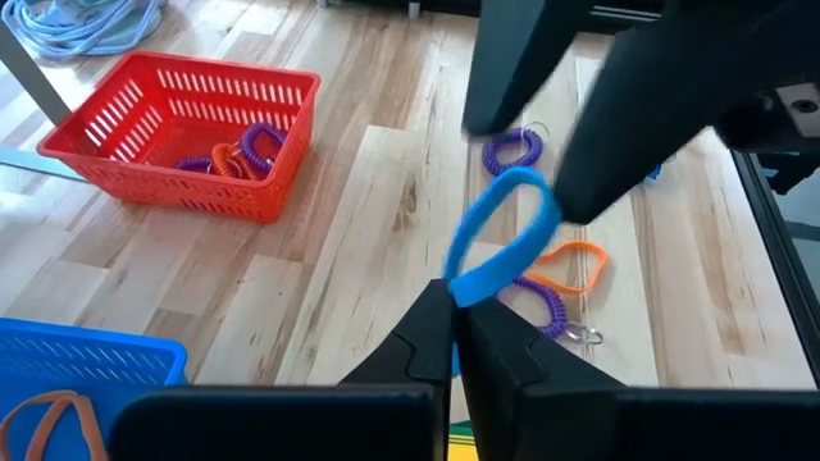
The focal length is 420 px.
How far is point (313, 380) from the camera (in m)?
0.238
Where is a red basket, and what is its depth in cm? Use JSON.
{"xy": [172, 104], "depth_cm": 34.1}
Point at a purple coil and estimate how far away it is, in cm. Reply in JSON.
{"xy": [491, 151], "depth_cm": 34.1}
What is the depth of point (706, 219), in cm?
31.5
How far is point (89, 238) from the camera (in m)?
0.285
